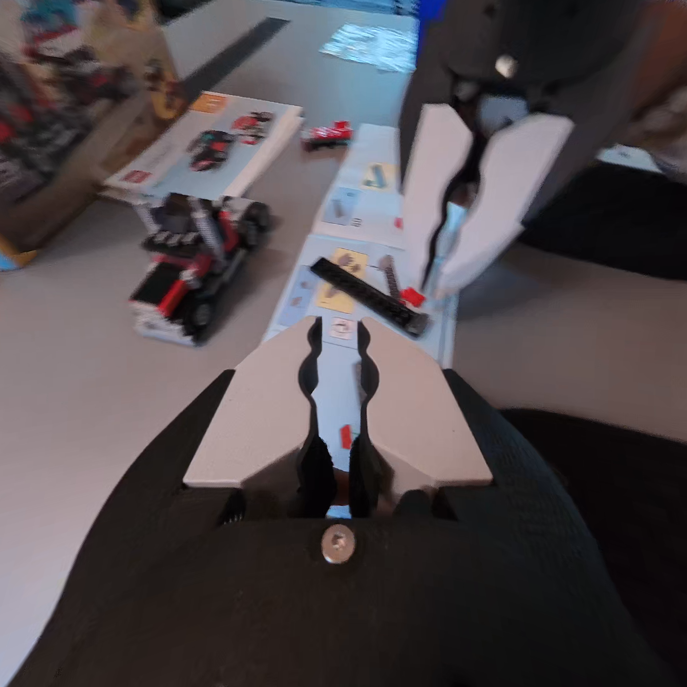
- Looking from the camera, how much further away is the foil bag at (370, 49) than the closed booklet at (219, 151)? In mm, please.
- 146 millimeters
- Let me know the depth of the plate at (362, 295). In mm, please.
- 212 millimeters
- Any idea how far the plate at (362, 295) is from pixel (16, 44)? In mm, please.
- 283 millimeters
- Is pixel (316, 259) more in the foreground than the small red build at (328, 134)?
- yes
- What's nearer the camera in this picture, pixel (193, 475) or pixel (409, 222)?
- pixel (193, 475)
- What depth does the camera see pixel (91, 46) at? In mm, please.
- 233 millimeters
